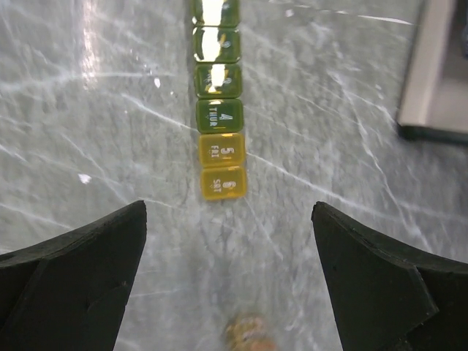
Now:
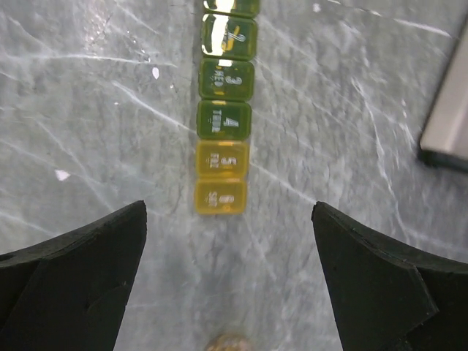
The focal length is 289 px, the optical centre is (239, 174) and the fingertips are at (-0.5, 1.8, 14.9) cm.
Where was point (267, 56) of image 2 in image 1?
[251, 59]
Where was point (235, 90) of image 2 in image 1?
[227, 88]
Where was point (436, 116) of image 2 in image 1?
[409, 95]
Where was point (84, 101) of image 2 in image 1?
[99, 112]
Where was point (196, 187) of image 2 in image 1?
[201, 177]
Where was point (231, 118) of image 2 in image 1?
[226, 114]
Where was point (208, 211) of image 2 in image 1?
[214, 197]
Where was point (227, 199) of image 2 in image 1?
[229, 184]
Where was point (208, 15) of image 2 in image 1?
[197, 29]
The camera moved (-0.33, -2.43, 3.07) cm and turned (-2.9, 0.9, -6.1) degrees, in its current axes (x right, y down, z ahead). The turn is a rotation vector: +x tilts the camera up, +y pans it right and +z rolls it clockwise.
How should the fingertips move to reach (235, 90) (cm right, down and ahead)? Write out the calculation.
In image 1: (227, 88)
Lens distortion: small
Without the rotation = (227, 88) rotated by (2.9, -0.9, 6.1) degrees = (232, 71)
Shift in y = 71 − 90 = -19 px
Pixels from centre = 71 − 174 = -103 px
Depth = (focal length × move down − pixels from centre × move ahead) ÷ shift = (289 × (-2.43) − (-103) × 3.07) ÷ (-19) = (-702.27 − (-316.21)) ÷ (-19) = -386.06 ÷ (-19) = 20.3 cm
Right of the camera = (x − centre x) × depth ÷ focal length = (235 − 239) × 20.3 ÷ 289 = -0.3 cm
Down from the camera = (y − centre y) × depth ÷ focal length = (90 − 174) × 20.3 ÷ 289 = -5.9 cm
Offset = (right, down, depth) − fingertips = (-0.3, -5.9, 20.3) − (-0.5, 1.8, 14.9) = (0.2, -7.7, 5.4) cm
Is that point where the fingertips would close? no
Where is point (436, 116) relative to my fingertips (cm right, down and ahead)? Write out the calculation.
In image 1: (409, 95)
Lens distortion: small
Without the rotation = (409, 95) rotated by (2.9, -0.9, 6.1) degrees = (413, 98)
Shift in x = 413 − 436 = -23 px
Pixels from centre = 413 − 239 = 174 px
Depth = (focal length × move right − pixels from centre × move ahead) ÷ shift = (289 × (-0.33) − 174 × 3.07) ÷ (-23) = (-95.37 − 534.18) ÷ (-23) = -629.55 ÷ (-23) = 27.4 cm
Right of the camera ≈ 19.0 cm
Down from the camera ≈ -5.5 cm
Offset = (right, down, depth) − fingertips = (19.0, -5.5, 27.4) − (-0.5, 1.8, 14.9) = (19.5, -7.3, 12.5) cm
Is that point where the fingertips would close? no
